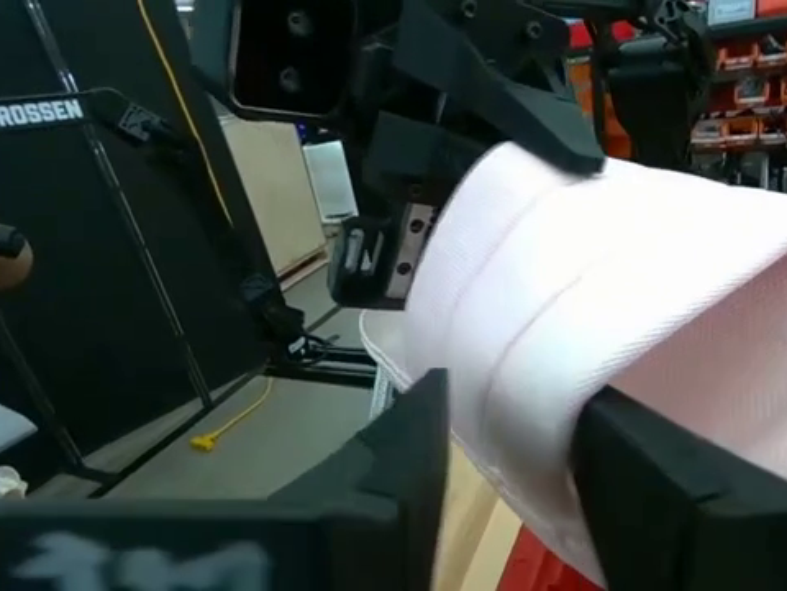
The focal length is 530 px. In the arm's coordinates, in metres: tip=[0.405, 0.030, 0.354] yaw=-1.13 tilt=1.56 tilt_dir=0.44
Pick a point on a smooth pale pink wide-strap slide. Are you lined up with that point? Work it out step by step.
Smooth pale pink wide-strap slide: at (664, 284)
Where the gripper would land, going straight down: (503, 387)
Gap right in the image ≈ 0.030 m
Gap up in the image ≈ -0.010 m (measured parallel to the ground, though from here the point appears above the landing spot)
Image right, in the arm's axes = (cos(yaw), sin(yaw)) = (cos(-1.13), sin(-1.13)) = (0.427, -0.904)
Image up, in the arm's axes = (-sin(yaw), cos(yaw)) = (0.904, 0.427)
Move = gap right * image right + gap up * image up = 0.030 * (0.427, -0.904) + (-0.010) * (0.904, 0.427) = (0.004, -0.031) m
Goal = tip + move = (0.405, 0.030) + (0.004, -0.031) = (0.409, -0.001) m
Length of the move = sqrt(0.004^2 + (-0.031)^2) = 0.031 m
Lined up (within 0.02 m)? 0.031 >= 0.02, so no
